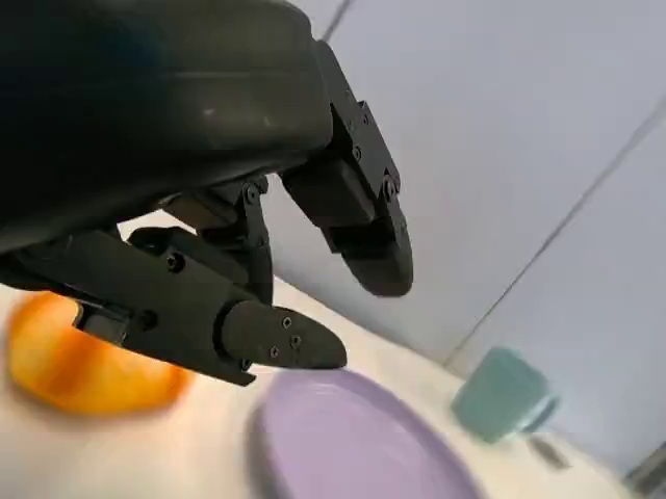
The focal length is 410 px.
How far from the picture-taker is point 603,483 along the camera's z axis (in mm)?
547

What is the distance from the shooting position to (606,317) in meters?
0.558

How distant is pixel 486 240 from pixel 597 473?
1.221ft

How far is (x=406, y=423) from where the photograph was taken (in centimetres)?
36.1

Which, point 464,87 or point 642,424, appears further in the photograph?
point 642,424

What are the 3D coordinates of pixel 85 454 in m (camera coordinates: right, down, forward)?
(-0.125, 0.101, 0.200)

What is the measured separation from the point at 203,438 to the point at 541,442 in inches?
19.41

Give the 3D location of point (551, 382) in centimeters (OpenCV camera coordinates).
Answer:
(31.0, 19.2, 59.5)

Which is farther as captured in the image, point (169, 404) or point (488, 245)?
point (488, 245)

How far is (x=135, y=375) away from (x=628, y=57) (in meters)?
0.576

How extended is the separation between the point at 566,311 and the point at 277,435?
1.513ft

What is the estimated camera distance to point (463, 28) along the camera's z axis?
0.456 metres

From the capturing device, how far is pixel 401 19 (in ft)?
1.492

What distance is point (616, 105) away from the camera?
474 mm

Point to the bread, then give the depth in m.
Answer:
(87, 365), 0.217 m

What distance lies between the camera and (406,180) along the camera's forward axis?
51.9 cm

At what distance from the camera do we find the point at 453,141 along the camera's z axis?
0.501 meters
